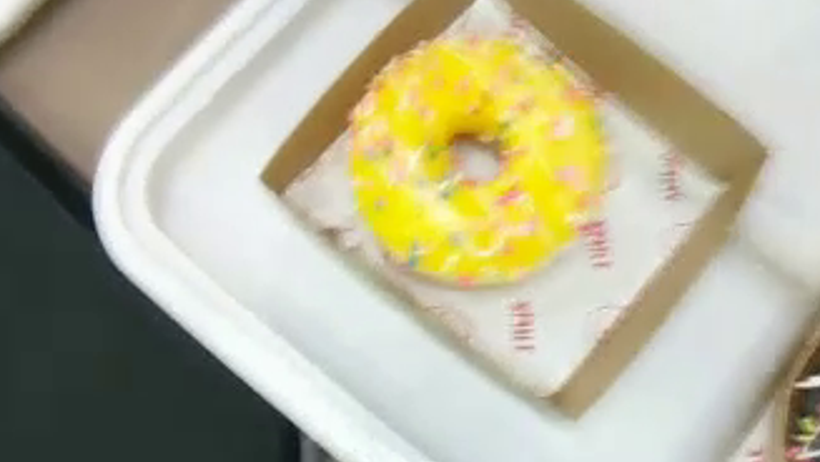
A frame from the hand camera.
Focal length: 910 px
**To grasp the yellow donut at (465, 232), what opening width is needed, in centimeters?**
8.9 cm

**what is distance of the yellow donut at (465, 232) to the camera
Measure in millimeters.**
306 mm

